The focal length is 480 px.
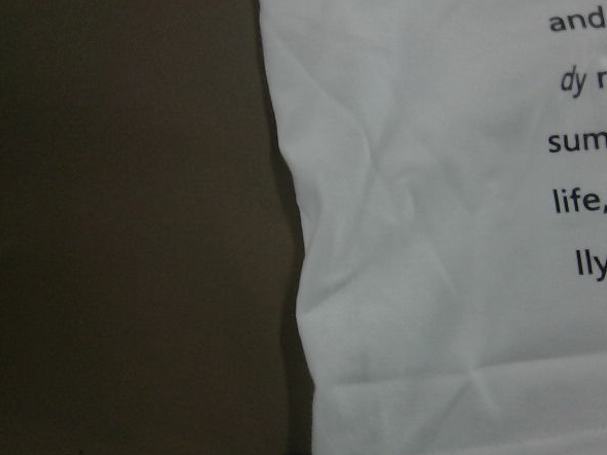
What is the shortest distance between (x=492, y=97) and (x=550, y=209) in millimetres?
46

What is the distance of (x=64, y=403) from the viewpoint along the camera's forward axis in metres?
0.154

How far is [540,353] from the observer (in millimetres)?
165

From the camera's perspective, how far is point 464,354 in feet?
0.535

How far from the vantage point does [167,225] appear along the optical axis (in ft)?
0.537

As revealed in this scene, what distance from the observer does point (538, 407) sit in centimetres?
16.3

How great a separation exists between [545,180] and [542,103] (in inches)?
1.15

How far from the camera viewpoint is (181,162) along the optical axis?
16.7 cm

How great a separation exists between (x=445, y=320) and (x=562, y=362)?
45mm

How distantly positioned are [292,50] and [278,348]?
0.105 metres

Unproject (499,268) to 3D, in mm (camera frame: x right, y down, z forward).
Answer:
(69, 14, 168)

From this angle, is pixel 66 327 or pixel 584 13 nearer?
pixel 66 327

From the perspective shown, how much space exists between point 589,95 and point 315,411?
15.2 centimetres

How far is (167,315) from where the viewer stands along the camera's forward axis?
16.0 centimetres

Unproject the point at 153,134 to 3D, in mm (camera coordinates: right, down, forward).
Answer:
(-52, -32, 167)

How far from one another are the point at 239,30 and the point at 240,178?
55mm

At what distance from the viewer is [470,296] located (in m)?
0.166

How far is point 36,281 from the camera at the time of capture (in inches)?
6.24

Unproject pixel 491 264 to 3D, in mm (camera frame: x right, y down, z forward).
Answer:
(66, 13, 168)

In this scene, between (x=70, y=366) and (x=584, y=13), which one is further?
(x=584, y=13)

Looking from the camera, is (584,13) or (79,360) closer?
(79,360)
